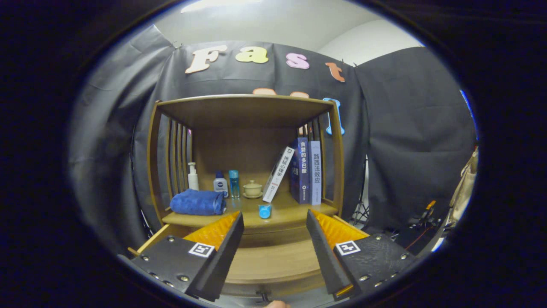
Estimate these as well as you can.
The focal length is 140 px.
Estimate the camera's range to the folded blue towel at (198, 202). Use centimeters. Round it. About 35 cm.
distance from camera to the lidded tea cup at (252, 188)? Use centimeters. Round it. Somewhere near 56 cm.
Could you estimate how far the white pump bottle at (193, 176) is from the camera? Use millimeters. Maybe 510 mm.
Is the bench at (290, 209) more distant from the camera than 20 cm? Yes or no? Yes.
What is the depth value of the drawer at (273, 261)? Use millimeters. 287 mm, roughly.
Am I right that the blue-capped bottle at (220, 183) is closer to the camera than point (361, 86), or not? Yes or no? Yes.
